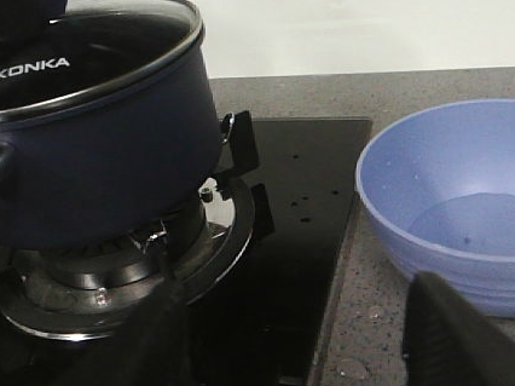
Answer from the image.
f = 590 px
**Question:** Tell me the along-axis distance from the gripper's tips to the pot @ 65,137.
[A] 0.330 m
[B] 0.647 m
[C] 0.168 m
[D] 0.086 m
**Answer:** C

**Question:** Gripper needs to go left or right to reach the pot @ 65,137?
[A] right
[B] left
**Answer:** B

